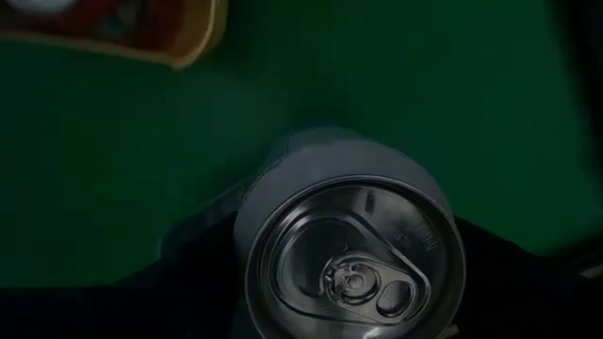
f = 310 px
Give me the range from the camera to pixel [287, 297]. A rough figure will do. 8 cm.
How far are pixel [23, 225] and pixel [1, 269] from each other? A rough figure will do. 7 cm.
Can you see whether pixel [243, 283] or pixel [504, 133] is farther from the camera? Pixel [504, 133].
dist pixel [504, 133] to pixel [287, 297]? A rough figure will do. 32 cm.
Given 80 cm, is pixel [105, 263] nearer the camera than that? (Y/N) Y.
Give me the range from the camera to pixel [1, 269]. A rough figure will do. 36 cm.
